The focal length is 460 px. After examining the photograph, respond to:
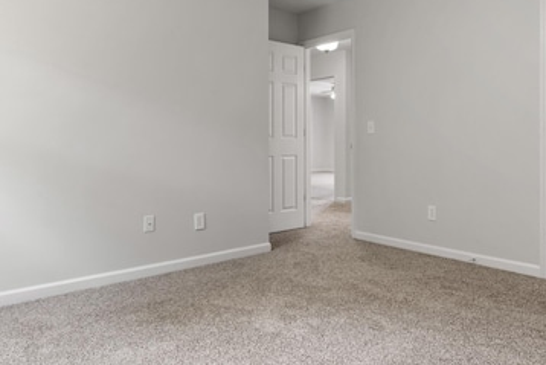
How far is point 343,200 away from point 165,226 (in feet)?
14.2

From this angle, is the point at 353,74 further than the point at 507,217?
Yes

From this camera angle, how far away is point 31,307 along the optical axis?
3.04 m

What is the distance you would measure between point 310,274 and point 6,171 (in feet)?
6.95

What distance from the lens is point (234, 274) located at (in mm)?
3606

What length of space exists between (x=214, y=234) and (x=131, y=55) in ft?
5.13

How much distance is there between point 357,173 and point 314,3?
192cm

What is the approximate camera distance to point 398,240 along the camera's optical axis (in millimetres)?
4306

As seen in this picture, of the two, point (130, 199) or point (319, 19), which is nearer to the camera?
point (130, 199)

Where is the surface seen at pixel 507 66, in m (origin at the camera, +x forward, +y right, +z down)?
(3.31, 1.83, -0.91)

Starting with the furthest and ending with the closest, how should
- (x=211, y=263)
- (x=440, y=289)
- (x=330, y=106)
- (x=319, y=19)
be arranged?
(x=330, y=106)
(x=319, y=19)
(x=211, y=263)
(x=440, y=289)

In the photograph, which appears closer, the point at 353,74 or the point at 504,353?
the point at 504,353

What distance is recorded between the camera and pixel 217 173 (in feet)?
13.0

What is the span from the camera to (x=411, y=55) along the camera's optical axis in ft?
13.2

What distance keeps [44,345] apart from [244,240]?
75.6 inches

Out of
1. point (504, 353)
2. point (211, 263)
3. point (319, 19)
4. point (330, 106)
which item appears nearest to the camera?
point (504, 353)

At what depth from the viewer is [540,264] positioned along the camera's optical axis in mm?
3219

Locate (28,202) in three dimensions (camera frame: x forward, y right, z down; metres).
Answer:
(3.13, -1.52, 0.11)

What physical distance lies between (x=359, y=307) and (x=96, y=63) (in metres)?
2.42

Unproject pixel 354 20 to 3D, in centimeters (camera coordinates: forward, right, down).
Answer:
(457, 86, -169)

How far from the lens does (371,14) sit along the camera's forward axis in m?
4.38

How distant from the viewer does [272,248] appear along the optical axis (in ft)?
14.5

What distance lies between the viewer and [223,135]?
156 inches
